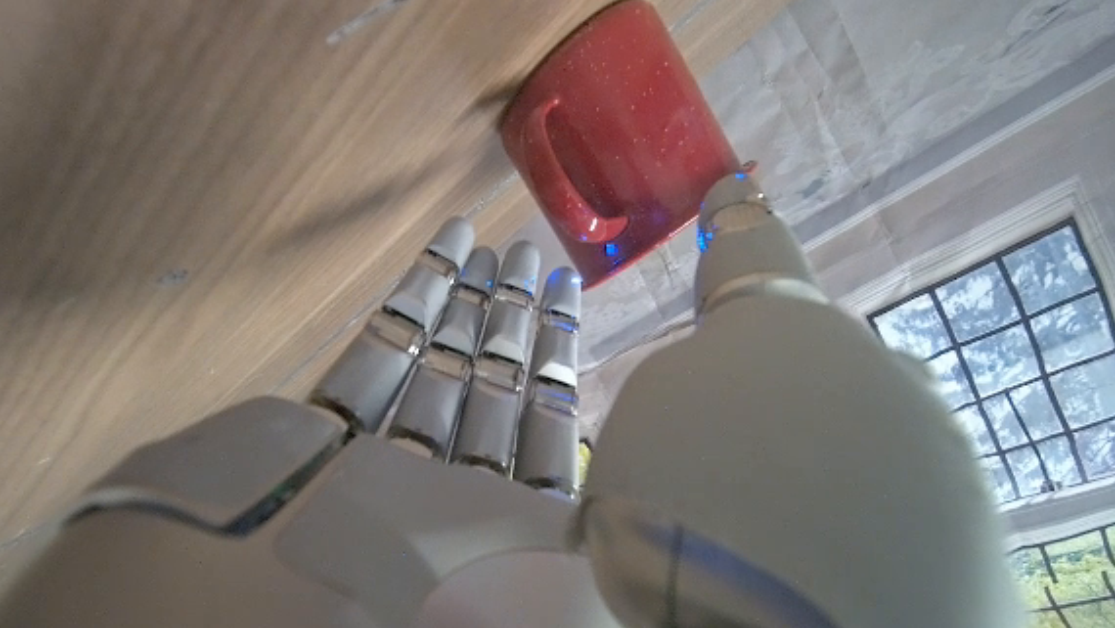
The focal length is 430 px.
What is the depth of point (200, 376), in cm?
23.0
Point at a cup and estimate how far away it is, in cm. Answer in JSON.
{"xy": [619, 135], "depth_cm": 16.6}
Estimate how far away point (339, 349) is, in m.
0.437
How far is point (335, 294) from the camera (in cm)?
26.2
